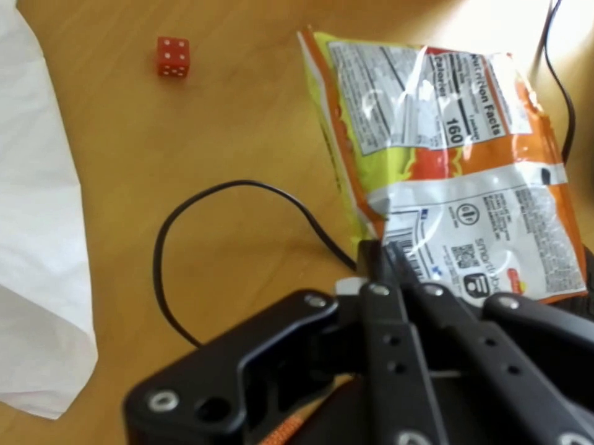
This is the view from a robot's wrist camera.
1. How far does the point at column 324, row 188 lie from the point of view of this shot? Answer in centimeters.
Depth: 27.2 cm.
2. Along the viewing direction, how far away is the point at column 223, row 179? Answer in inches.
Close to 9.9 in.
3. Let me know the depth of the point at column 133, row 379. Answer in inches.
It's roughly 8.8 in from the lens.
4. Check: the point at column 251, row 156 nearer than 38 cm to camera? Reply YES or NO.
YES.
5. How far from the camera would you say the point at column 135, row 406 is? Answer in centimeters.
The point at column 135, row 406 sits about 8.2 cm away.
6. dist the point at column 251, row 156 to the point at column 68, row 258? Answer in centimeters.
They're about 10.8 cm apart.
